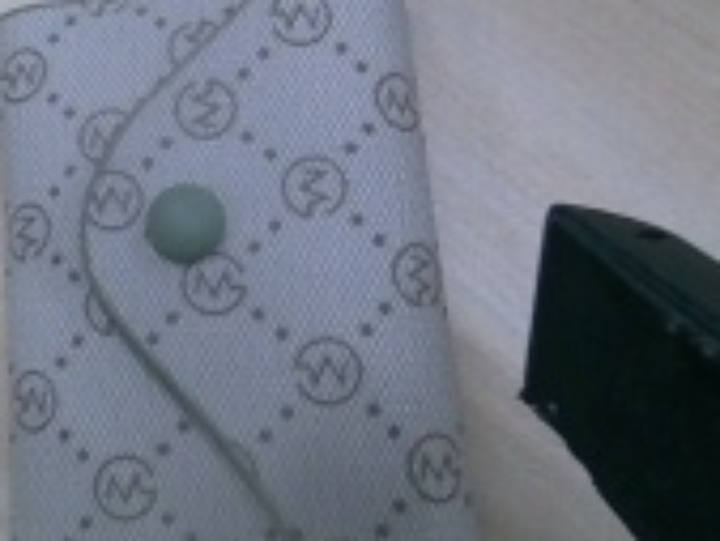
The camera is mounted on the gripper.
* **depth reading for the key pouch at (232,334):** 12 cm
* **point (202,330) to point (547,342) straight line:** 4 cm
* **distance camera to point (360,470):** 12 cm
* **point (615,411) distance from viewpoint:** 9 cm
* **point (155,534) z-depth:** 12 cm
